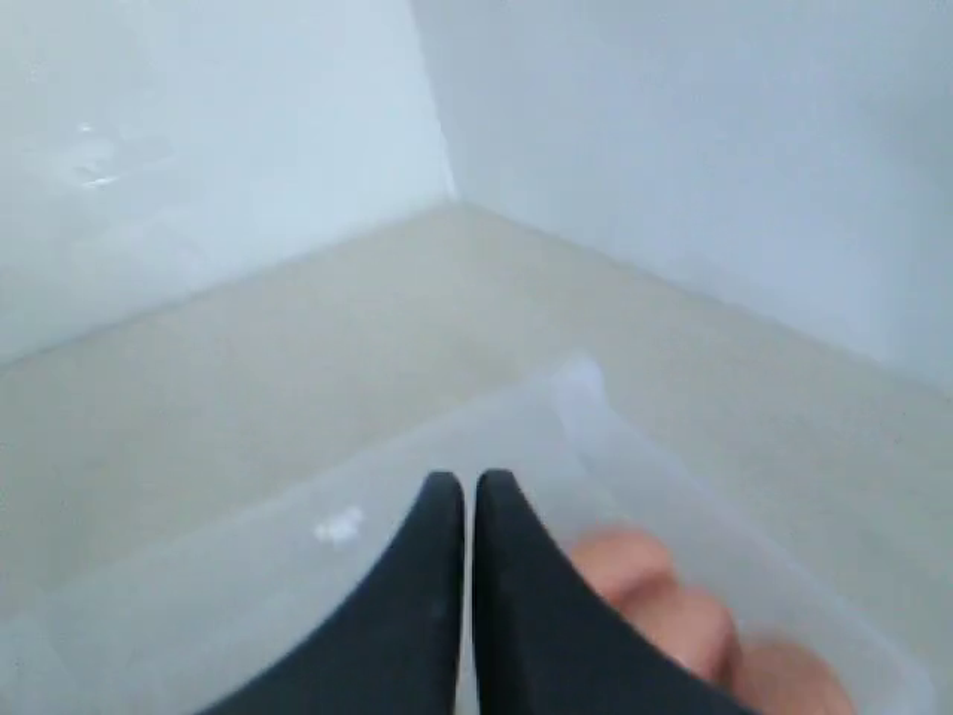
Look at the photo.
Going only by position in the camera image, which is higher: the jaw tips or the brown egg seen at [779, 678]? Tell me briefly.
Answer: The jaw tips are higher in the camera image.
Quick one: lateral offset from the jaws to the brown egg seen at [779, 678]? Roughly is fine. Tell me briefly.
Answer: About 111 millimeters right, I think.
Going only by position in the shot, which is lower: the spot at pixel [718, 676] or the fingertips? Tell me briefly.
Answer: The spot at pixel [718, 676] is lower in the shot.
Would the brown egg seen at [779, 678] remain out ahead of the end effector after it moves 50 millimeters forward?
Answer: yep
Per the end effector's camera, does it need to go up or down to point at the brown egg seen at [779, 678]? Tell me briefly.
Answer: Down from the camera's view.
